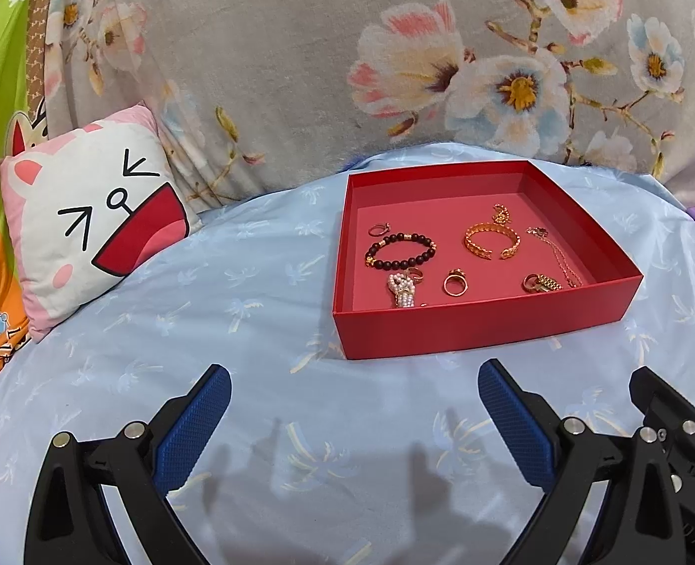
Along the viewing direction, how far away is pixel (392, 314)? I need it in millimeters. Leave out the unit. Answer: 181
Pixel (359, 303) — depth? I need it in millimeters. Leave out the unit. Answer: 258
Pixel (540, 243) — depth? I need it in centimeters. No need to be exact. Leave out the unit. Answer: 27
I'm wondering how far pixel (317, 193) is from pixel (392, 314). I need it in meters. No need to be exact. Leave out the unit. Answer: 0.32
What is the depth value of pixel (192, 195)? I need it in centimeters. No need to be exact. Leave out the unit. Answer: 55
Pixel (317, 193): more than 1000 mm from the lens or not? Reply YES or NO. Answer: NO
